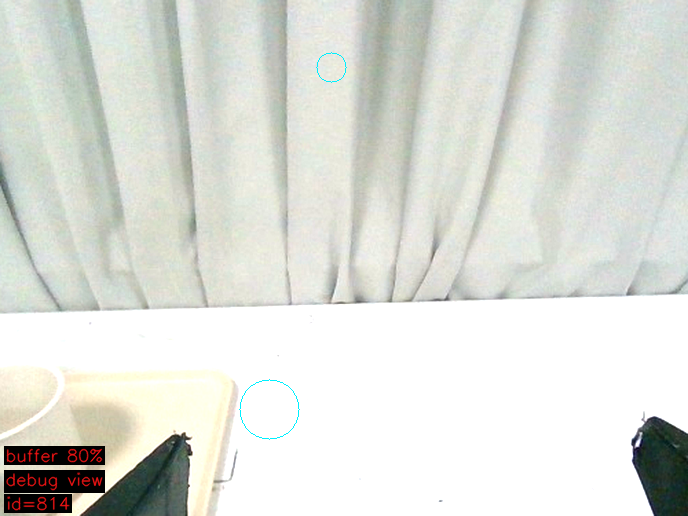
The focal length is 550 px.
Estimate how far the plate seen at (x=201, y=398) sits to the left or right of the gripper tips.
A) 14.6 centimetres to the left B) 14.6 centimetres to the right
A)

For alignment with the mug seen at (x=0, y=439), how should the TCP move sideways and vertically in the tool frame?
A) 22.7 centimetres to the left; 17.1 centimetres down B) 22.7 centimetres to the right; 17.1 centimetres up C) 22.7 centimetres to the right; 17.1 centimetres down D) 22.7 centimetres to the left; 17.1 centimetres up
A)

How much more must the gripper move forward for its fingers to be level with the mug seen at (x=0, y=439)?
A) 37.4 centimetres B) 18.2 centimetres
B)

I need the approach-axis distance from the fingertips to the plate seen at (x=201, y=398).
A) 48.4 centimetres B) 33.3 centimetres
B)

